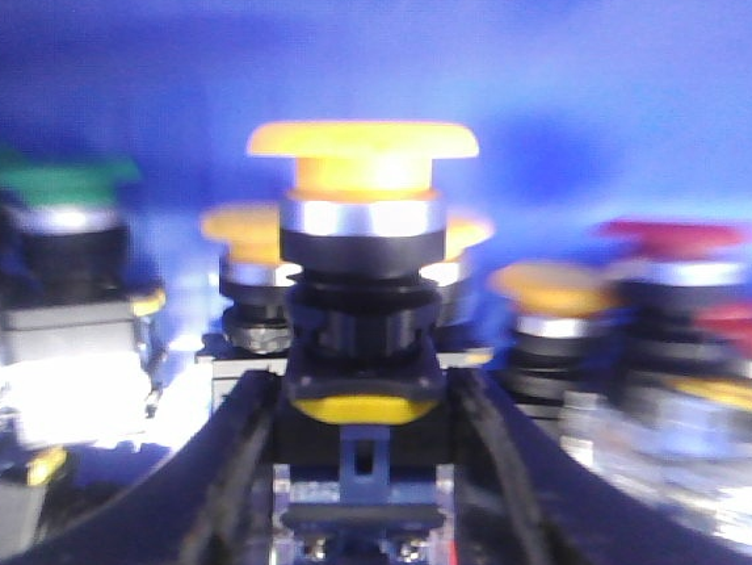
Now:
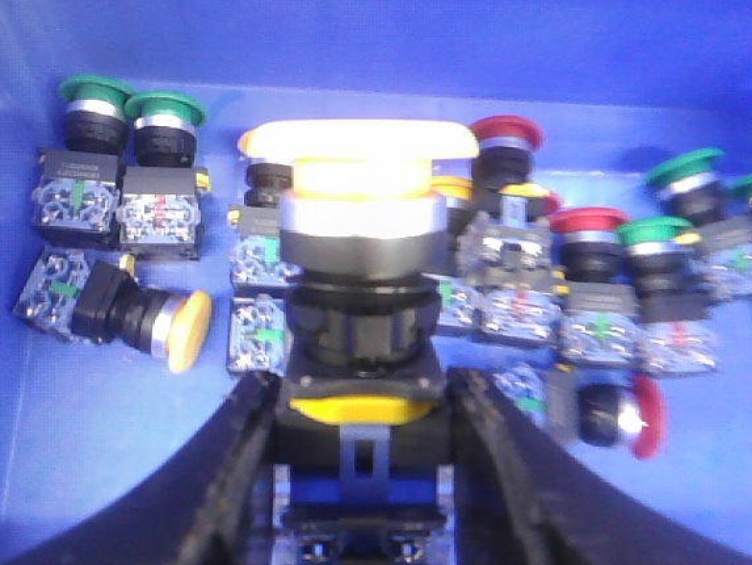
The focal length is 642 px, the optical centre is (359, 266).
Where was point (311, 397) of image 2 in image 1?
moved
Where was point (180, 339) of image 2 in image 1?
out of view
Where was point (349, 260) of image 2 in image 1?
moved
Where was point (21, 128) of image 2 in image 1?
out of view
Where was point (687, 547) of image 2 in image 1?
on the gripper
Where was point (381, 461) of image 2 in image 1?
moved
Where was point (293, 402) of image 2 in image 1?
moved
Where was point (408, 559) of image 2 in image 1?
moved
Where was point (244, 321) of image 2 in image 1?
hidden
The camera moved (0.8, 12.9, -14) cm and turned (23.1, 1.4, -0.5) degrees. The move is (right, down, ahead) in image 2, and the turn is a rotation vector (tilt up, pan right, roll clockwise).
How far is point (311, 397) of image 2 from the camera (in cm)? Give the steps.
Match in image 1: it moved, so can't triangulate
Estimated depth ≈ 9.6 cm
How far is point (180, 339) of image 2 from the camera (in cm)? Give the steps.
Match in image 1: out of view, so can't triangulate
Estimated depth ≈ 28.3 cm
